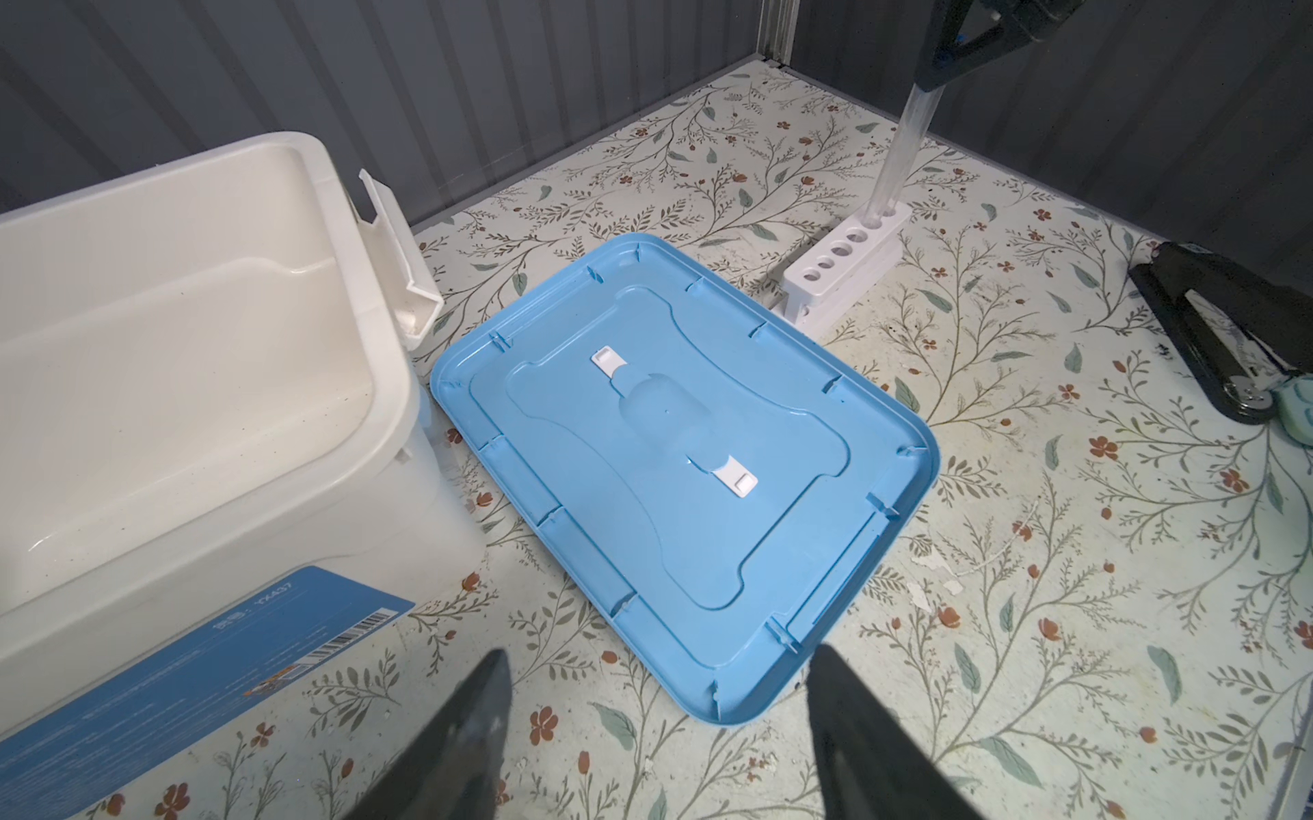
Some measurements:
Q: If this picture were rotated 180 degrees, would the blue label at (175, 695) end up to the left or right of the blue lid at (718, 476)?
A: Right
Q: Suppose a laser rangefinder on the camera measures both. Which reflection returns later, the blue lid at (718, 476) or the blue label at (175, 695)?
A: The blue lid
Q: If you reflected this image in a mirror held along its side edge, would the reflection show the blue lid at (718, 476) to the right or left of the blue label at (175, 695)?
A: Left
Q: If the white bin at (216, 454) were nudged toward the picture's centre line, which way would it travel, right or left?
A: Right
